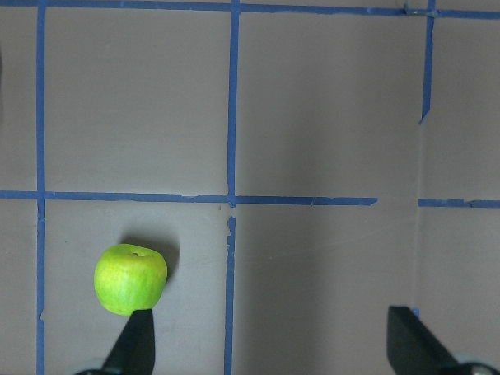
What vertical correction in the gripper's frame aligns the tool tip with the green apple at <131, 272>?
You'd move 7.4cm down.
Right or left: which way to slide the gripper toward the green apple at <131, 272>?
Left, I think.
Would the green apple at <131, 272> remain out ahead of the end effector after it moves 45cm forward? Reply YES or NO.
NO
